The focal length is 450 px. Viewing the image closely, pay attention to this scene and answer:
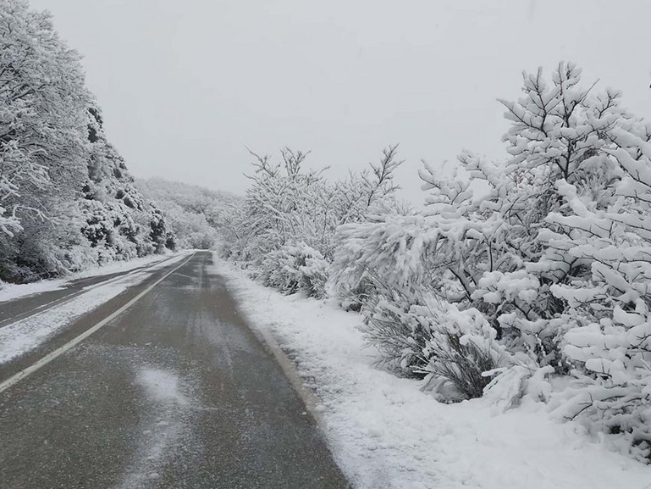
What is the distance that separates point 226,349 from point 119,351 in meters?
1.46

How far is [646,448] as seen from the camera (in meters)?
2.97

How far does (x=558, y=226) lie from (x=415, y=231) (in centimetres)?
150

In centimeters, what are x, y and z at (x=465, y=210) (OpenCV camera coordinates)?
(160, -39, 515)

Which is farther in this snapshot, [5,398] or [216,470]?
[5,398]

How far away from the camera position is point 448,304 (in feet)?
16.4

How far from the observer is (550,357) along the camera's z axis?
4450mm

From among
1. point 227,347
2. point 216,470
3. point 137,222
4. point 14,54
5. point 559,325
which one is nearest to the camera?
point 216,470

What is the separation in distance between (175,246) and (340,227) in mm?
75648

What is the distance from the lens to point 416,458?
129 inches

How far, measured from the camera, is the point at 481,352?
4356 millimetres

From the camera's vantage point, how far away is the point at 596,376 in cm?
392

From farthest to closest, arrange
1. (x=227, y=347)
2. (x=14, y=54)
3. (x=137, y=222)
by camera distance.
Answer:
(x=137, y=222), (x=14, y=54), (x=227, y=347)

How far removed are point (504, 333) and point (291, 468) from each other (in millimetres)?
3062

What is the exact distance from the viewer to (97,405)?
421cm

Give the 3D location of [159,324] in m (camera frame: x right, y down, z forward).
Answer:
(-3.14, 1.51, 8.60)

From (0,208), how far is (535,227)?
1411cm

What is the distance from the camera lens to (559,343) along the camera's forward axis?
4374 mm

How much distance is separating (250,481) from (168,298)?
34.2ft

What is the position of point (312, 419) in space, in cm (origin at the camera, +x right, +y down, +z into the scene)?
(-11, 154, 401)

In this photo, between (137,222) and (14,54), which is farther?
(137,222)

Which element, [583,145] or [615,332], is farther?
[583,145]

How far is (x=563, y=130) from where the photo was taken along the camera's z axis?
4489 mm
